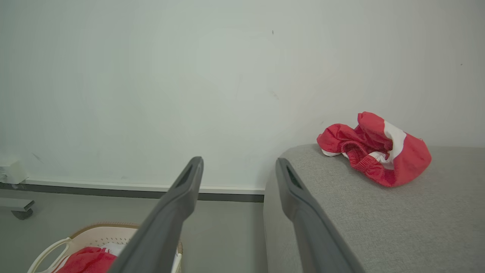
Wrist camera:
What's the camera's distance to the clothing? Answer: approximately 32.7 cm
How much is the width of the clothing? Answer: approximately 9.4 cm
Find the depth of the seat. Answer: approximately 25.8 cm
